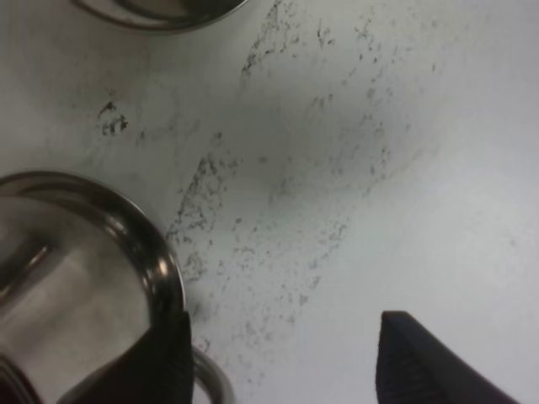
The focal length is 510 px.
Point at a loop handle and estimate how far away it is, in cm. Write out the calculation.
Pixel: (215, 383)
Edge pixels: (199, 384), (222, 369)
Apparent size = sqrt((222 - 199)**2 + (384 - 369)**2) = 27 px
Actual size ~ 1.1 cm
Distance = focal length * actual size / apparent size = 510 * 1.1 / 27 = 20.8 cm
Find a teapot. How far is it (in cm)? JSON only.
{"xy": [77, 287], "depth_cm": 15.1}
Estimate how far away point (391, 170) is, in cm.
17.6
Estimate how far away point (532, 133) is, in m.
0.17
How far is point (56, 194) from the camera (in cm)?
18.2
